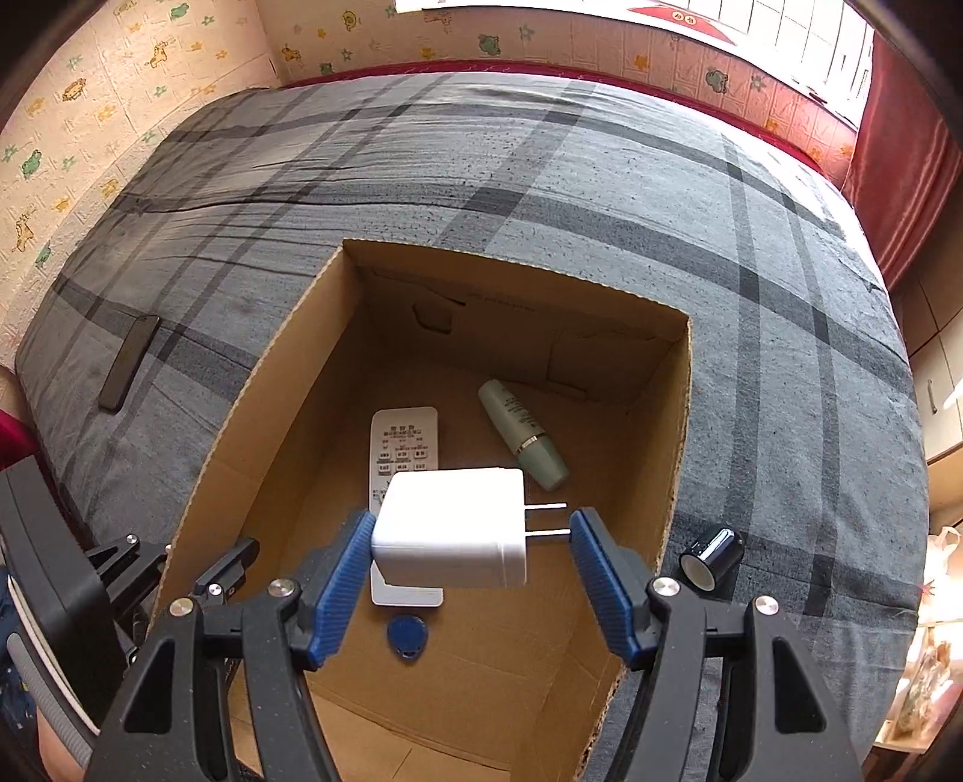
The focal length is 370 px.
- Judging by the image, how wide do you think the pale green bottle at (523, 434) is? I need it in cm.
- 2.6 cm
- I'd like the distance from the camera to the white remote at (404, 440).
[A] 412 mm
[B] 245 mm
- [B] 245 mm
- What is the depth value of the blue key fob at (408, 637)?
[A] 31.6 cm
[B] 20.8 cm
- [B] 20.8 cm
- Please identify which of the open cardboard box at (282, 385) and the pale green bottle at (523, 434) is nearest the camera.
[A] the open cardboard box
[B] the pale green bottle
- [A] the open cardboard box
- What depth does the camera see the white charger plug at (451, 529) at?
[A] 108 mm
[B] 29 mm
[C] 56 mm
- [A] 108 mm
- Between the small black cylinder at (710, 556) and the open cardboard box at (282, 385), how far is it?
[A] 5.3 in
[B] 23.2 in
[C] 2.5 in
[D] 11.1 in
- [D] 11.1 in
